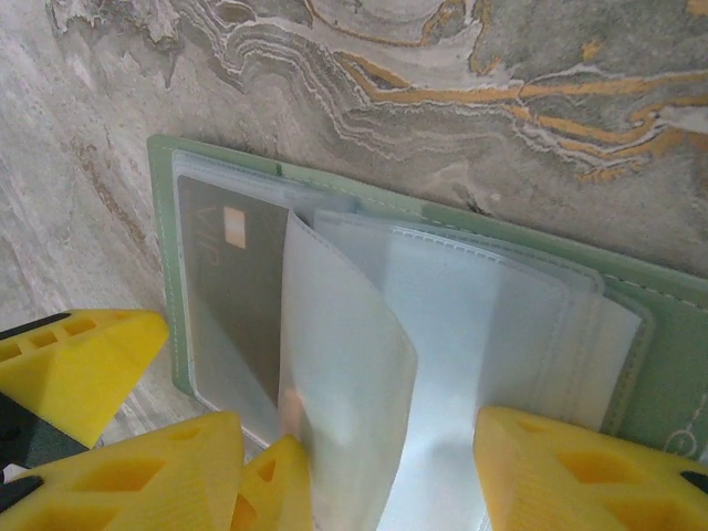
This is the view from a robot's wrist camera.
The direct distance between the sleeve leaf at pixel <342, 376> and the card holder at pixel <675, 354> works out to 6.9 cm.
Looking at the sleeve leaf at pixel <342, 376> and the spot at pixel <604, 49>, what sits nearer the lens is the spot at pixel <604, 49>.
The spot at pixel <101, 407> appears at a camera distance of 17.9 cm.
The card holder at pixel <675, 354> sits 7.0 cm from the camera.
The distance from the spot at pixel <402, 190> to the spot at pixel <324, 135> is 2.6 cm.
The spot at pixel <402, 190> sits 9.8 cm from the camera.
The spot at pixel <564, 125> lies at roughly 7.5 cm from the camera.
The depth at the spot at pixel <365, 181> is 10.4 cm.
